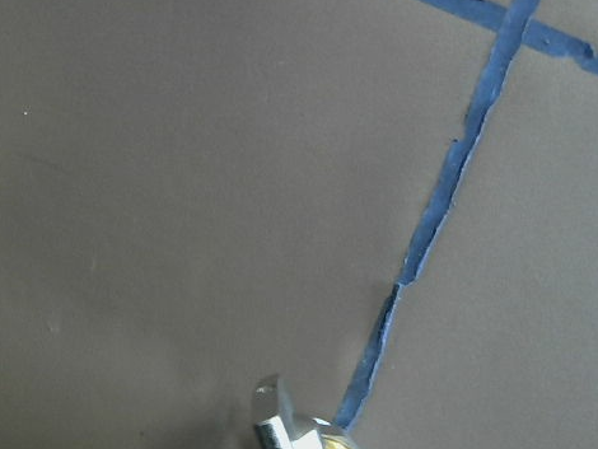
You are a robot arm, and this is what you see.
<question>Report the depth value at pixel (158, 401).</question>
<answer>8.6 inches.</answer>
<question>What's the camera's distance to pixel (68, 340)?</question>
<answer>8.6 inches.</answer>
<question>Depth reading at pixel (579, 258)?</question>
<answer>8.9 inches.</answer>
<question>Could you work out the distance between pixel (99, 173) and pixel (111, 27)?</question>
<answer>2.2 inches.</answer>
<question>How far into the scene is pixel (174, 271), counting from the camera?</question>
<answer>8.7 inches.</answer>
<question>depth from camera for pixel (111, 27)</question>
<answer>8.8 inches.</answer>
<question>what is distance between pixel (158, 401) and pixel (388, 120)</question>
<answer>5.4 inches.</answer>
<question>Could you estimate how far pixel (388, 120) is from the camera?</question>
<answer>8.9 inches.</answer>
